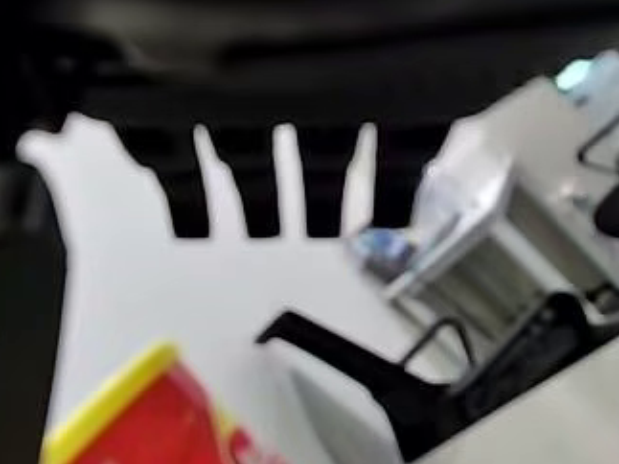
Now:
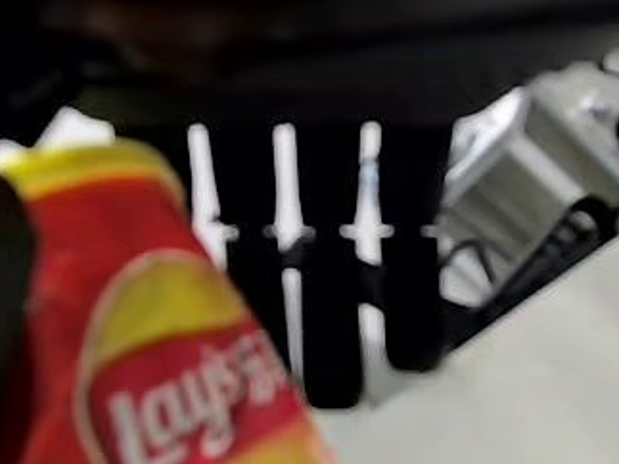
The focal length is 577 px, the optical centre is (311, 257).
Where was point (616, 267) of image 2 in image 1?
[577, 400]
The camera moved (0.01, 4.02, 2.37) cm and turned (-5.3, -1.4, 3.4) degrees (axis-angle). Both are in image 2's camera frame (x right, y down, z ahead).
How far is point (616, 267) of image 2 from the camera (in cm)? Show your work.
Match in image 1: (577, 400)
Lens distortion: small
Without the rotation = (577, 400) rotated by (5.3, 1.4, -3.4) degrees = (596, 330)
Shift in y = 330 - 267 = 63 px
Pixels from centre = 330 - 257 = 73 px
Depth = (focal length * move down - pixels from centre * move ahead) / shift = (577 * 4.02 - 73 * 2.37) / 63 = (2319.54 - 173.01) / 63 = 2146.53 / 63 = 34.1 cm
